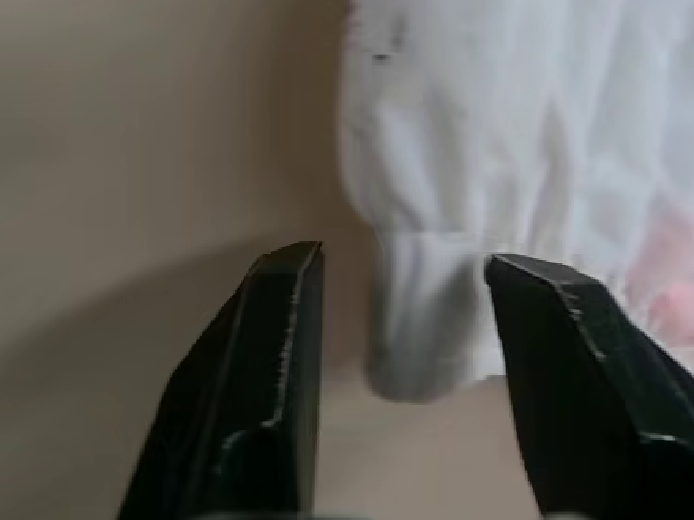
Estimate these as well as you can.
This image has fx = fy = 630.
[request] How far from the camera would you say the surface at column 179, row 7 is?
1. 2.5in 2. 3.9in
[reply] 2
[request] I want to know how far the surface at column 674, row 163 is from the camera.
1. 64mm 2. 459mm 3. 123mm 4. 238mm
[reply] 3
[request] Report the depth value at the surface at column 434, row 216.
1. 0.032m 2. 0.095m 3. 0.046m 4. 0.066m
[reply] 2
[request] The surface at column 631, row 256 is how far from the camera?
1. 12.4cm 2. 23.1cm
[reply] 1
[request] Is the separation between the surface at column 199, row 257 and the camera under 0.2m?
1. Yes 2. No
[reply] 1
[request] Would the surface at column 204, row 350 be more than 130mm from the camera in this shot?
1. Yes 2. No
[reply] 2
